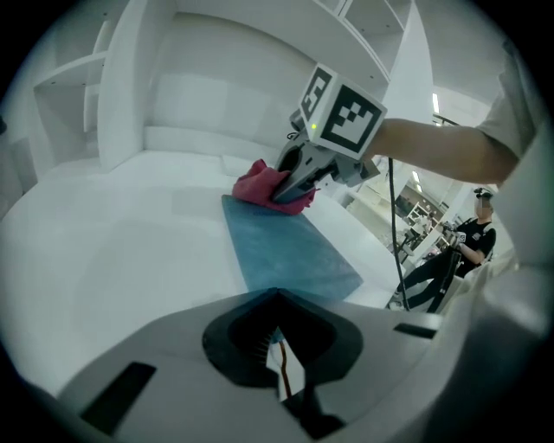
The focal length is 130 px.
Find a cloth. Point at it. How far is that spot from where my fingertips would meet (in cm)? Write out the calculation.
Where the fingertips would meet: pixel (284, 283), depth ≈ 11.0 cm
Cloth: pixel (260, 184), depth ≈ 18.5 cm
Forward = object depth - fingertip depth = 18.5 - 11.0 = 7.5 cm
Right of the fingertips ≈ -3.0 cm
Down from the fingertips ≈ -11.1 cm
Total distance = √(forward² + right² + down²) = √(7.5² + (-3.0)² + (-11.1)²) = 13.7 cm
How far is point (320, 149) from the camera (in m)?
0.14
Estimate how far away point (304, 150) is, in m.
0.16
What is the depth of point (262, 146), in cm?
49.7
